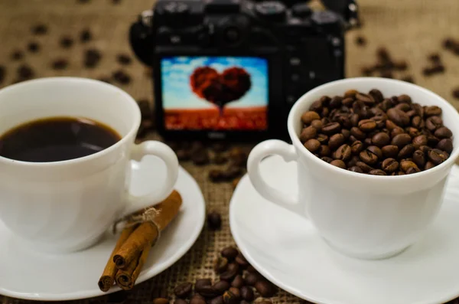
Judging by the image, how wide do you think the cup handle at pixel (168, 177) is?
I'd estimate 27 millimetres.

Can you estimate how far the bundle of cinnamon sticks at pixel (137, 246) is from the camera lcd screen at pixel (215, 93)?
My estimate is 145 millimetres.

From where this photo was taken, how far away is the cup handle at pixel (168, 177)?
Close to 490 millimetres.

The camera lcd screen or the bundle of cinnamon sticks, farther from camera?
The camera lcd screen, by depth.

